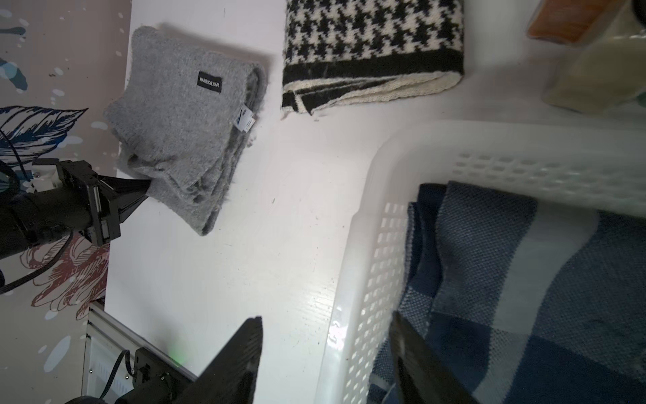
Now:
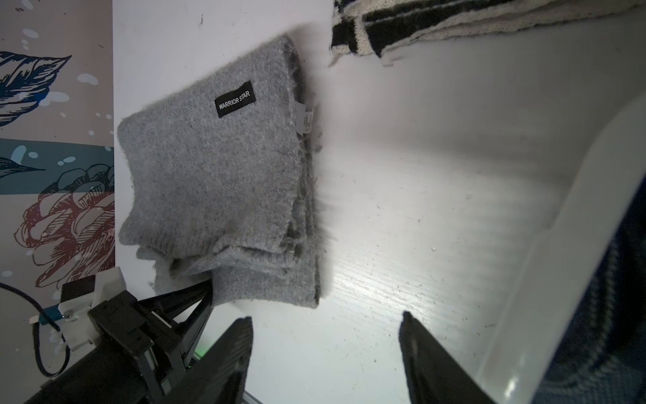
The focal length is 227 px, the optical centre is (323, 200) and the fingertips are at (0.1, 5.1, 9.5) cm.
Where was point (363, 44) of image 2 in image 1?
[301, 106]
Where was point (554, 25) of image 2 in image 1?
[408, 98]
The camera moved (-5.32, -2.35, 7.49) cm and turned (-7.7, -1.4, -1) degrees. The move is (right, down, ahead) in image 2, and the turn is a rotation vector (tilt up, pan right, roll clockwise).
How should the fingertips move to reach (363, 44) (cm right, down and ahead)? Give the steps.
Same point in image 1: (301, 106)
Lens distortion: small
Corrected for the turn = (301, 106) rotated by (7.7, 1.4, 1) degrees = (307, 68)
Parallax in x = 307 - 363 = -56 px
Pixels from centre = 307 - 323 = -16 px
Depth = (focal length * move right - pixels from centre * move ahead) / parallax = (227 * (-5.32) - (-16) * 7.49) / (-56) = (-1207.64 - (-119.84)) / (-56) = -1087.8 / (-56) = 19.4 cm
Right of the camera ~ 3.5 cm
Down from the camera ~ -12.4 cm
From the fingertips = (right, down, depth) - fingertips = (3.5, -12.4, 19.4) - (0.1, 5.1, 9.5) = (3.4, -17.5, 9.9) cm
If I closed now, would that point be between the fingertips? no
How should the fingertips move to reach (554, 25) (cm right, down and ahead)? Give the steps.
Same point in image 1: (408, 98)
Lens distortion: small
Corrected for the turn = (408, 98) rotated by (7.7, 1.4, 1) degrees = (423, 59)
Parallax in x = 423 - 554 = -131 px
Pixels from centre = 423 - 323 = 100 px
Depth = (focal length * move right - pixels from centre * move ahead) / parallax = (227 * (-5.32) - 100 * 7.49) / (-131) = (-1207.64 - 749) / (-131) = -1956.64 / (-131) = 14.9 cm
Right of the camera ~ 15.3 cm
Down from the camera ~ -10.7 cm
From the fingertips = (right, down, depth) - fingertips = (15.3, -10.7, 14.9) - (0.1, 5.1, 9.5) = (15.2, -15.8, 5.4) cm
If I closed now, would that point be between the fingertips? no
